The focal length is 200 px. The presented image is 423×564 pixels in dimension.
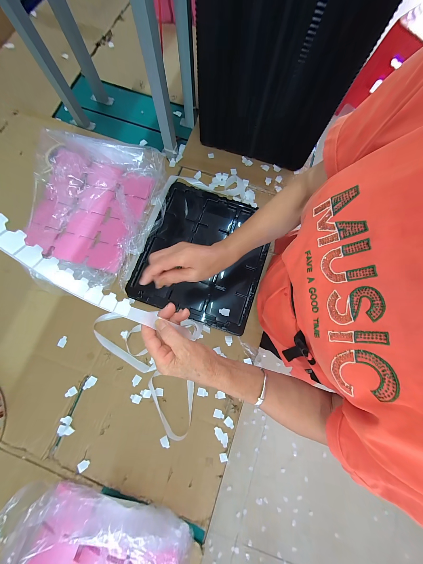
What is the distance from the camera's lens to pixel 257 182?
24.72 inches

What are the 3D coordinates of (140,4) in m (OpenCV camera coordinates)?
(-0.122, -0.478, 0.342)

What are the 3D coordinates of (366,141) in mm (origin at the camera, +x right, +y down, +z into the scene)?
(167, -152, 214)

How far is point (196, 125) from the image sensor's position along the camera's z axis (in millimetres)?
670

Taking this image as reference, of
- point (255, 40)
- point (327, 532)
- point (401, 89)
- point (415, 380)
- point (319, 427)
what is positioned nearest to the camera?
point (415, 380)

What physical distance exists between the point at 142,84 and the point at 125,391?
38.85 inches

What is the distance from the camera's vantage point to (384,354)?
0.550 ft

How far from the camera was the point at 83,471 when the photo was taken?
1.528ft

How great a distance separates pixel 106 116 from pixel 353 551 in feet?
8.072

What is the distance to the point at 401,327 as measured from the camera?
0.162 m

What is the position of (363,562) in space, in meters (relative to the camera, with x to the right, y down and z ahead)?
(0.869, 1.608, 1.138)

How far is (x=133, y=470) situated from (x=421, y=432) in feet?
1.886

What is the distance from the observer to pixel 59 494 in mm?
423

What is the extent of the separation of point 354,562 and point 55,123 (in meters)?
2.533

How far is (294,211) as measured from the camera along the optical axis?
35.3 cm

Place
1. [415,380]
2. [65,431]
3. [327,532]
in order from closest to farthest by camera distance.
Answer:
1. [415,380]
2. [65,431]
3. [327,532]

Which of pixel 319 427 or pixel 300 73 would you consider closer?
pixel 319 427

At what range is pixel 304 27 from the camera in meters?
0.363

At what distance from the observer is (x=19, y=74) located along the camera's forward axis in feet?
2.674

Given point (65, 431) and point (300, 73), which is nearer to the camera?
point (300, 73)

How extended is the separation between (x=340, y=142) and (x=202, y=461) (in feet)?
2.197

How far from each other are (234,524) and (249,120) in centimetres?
189.2

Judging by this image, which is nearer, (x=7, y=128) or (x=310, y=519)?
(x=7, y=128)
